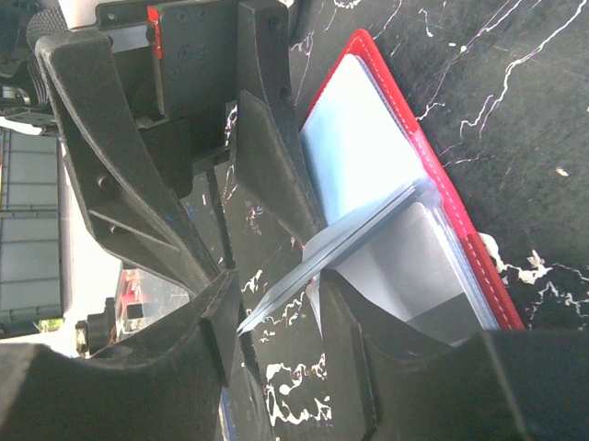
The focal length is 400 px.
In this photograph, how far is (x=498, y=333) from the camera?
1.38 inches

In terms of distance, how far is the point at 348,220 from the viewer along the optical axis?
0.176 metres

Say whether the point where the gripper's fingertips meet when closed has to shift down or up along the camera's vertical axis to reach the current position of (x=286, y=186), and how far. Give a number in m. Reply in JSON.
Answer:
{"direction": "up", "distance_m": 0.038}

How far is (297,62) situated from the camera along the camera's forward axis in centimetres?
23.3

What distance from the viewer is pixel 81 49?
0.434 ft

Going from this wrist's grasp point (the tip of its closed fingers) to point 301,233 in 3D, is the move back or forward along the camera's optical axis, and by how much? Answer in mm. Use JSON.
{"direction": "forward", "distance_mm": 60}

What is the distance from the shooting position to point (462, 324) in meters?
0.139

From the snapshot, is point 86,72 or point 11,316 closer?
point 86,72

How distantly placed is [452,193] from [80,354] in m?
1.118

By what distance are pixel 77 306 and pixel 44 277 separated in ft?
0.794

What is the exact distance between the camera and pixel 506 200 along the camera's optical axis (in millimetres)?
125

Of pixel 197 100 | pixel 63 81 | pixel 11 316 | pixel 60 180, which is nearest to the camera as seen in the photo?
pixel 63 81

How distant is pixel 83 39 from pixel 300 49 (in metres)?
0.128

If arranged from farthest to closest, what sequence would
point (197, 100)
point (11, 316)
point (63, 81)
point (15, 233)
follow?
point (15, 233)
point (11, 316)
point (197, 100)
point (63, 81)

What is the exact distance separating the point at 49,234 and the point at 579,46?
2575 mm

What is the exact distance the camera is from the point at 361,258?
180 mm

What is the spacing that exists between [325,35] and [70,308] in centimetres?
229.8

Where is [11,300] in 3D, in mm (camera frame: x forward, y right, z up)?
(1979, -1447, -411)

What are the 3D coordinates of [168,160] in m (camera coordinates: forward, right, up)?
(0.203, -0.065, 0.031)

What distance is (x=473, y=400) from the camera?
0.037m

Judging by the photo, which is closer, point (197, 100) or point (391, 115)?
point (391, 115)

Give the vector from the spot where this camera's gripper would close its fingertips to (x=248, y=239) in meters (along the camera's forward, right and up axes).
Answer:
(0.154, -0.029, 0.006)

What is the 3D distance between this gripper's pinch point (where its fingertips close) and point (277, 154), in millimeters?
72

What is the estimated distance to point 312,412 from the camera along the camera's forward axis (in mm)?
230

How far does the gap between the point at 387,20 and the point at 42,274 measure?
2416 millimetres

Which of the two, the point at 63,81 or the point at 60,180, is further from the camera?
the point at 60,180

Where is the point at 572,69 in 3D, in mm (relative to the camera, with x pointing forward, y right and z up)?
(108, 74, 41)
